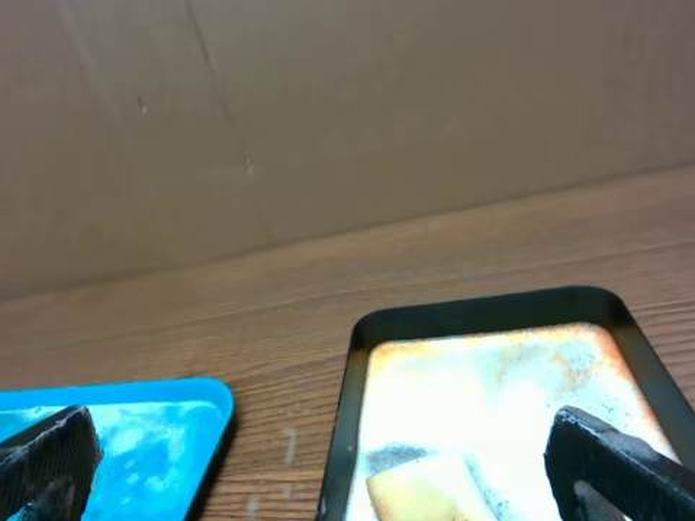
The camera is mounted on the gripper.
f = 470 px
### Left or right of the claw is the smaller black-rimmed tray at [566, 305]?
The answer is right.

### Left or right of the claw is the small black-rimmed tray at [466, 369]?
The answer is right.

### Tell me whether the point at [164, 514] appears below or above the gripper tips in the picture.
The point at [164, 514] appears below the gripper tips in the picture.

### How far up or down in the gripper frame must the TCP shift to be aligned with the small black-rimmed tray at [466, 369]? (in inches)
Move the gripper 5.6in down.

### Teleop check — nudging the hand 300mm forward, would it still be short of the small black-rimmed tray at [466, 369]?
no

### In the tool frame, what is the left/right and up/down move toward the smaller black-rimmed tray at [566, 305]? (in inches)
You'd move 7.1in to the right and 4.1in down.

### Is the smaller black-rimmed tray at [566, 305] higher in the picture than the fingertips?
Yes.

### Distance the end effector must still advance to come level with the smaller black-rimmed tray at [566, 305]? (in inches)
Around 9.1in to go.

